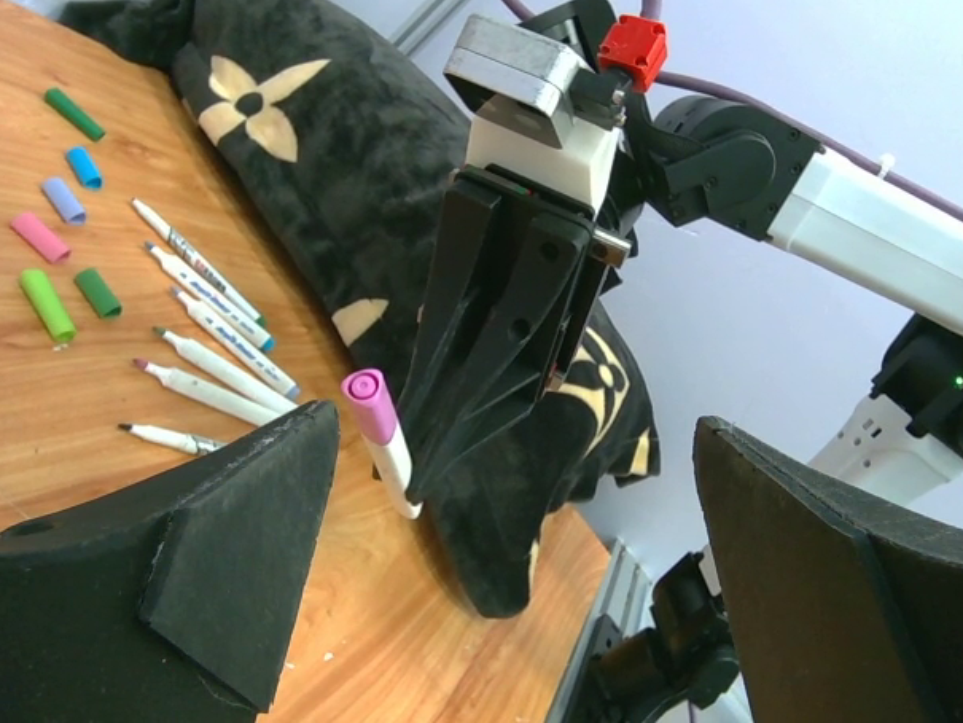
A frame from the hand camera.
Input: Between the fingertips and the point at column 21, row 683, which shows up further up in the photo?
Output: The fingertips.
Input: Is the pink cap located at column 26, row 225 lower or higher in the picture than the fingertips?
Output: Higher.
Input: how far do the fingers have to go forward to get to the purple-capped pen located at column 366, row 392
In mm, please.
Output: 26 mm.
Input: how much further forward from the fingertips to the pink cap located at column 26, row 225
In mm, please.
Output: 191 mm.
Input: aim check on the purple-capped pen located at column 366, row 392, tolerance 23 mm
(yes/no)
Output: No.
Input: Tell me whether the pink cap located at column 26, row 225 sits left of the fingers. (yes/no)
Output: Yes.
